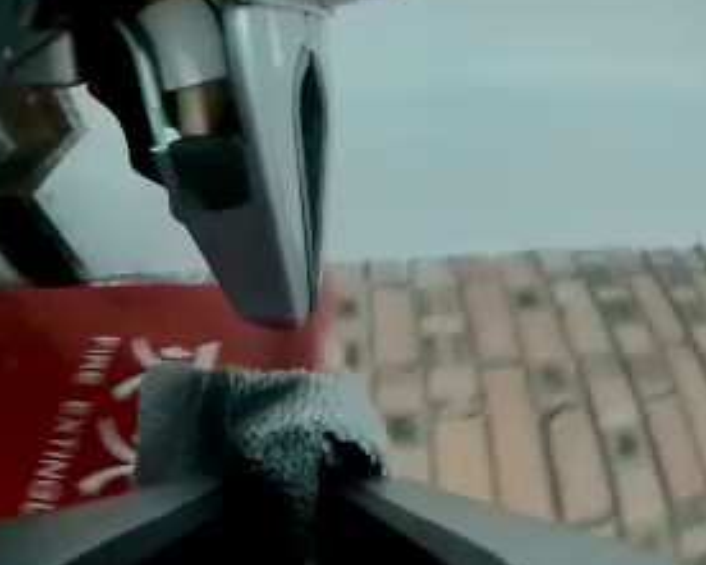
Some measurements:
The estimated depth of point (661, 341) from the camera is 42.4 cm.
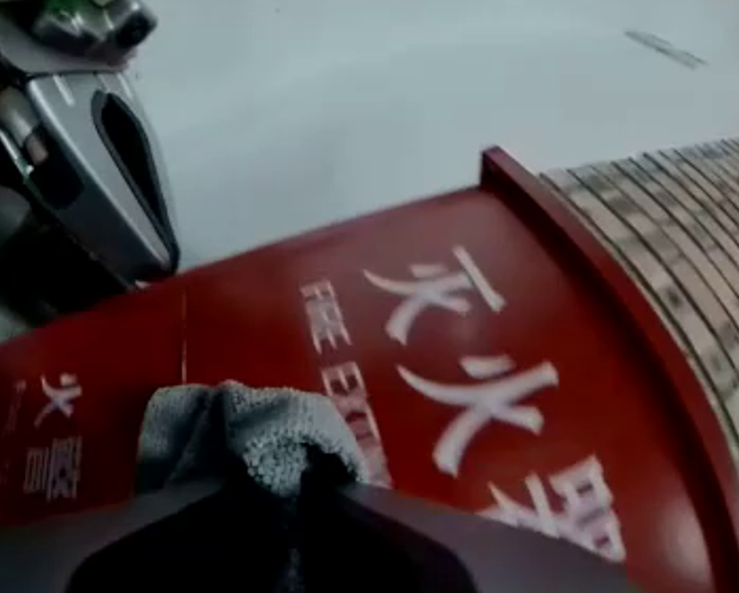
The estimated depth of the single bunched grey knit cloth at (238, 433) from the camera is 9.4 cm.
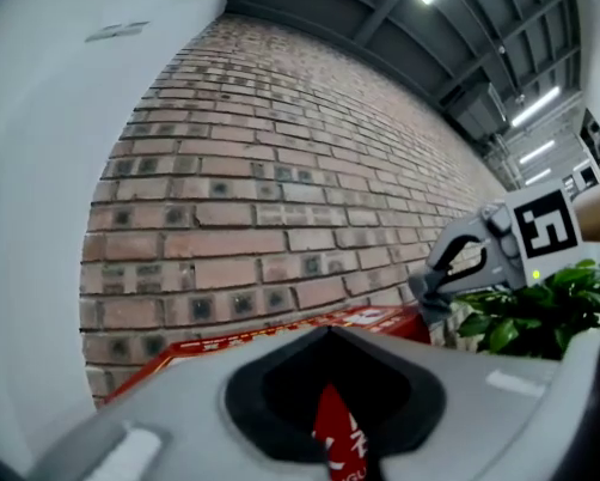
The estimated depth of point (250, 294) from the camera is 32.6 cm.
